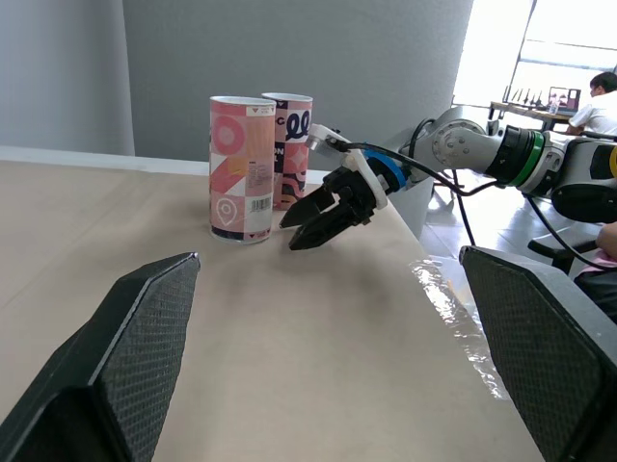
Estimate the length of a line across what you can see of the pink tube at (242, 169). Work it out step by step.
True span ≈ 6.7 cm
Edges: (209, 169), (272, 170)
Span in pixels = √((272 − 209)² + (170 − 169)²) = 63 px
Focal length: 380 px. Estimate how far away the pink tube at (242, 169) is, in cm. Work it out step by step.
Depth = focal length × true span / span in pixels = 380 × 6.7 / 63 = 40.4 cm
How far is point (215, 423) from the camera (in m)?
0.211
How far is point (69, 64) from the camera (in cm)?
87.8
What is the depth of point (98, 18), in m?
0.934
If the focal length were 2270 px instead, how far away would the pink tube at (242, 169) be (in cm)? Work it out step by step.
Depth = focal length × true span / span in pixels = 2270 × 6.7 / 63 = 241.4 cm
